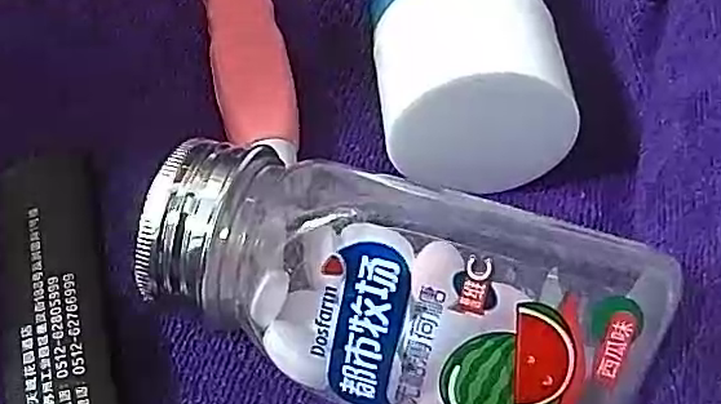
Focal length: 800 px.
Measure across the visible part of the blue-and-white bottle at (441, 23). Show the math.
Actual span ≈ 3.3 cm
Opposite edges: (370, 34), (548, 8)
Span in pixels = √((548 - 370)² + (34 - 8)²) = 180 px
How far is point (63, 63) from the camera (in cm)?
17.8
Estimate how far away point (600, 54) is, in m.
0.164
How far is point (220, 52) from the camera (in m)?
0.162
